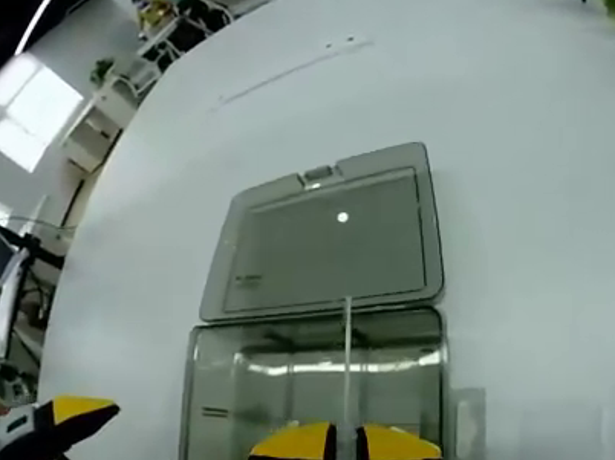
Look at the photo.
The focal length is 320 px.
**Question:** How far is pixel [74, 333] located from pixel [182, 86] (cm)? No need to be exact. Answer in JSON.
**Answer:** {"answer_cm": 61}

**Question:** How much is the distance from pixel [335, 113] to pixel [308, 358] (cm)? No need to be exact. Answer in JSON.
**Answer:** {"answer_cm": 24}

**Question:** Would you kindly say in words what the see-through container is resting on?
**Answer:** The see-through container is resting on a white table.

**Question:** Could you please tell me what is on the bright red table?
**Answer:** The table is actually white, and a see-through container with a lid is on it.

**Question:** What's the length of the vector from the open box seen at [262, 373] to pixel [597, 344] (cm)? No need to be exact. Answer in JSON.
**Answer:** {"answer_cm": 22}

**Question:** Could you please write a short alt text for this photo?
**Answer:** A gripper with yellow-tipped fingers reaches towards a see-through container with its lid open on a white table.

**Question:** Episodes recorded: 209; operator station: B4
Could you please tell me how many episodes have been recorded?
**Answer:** 209 episodes have been recorded.

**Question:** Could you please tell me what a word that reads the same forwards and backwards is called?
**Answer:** A palindrome.

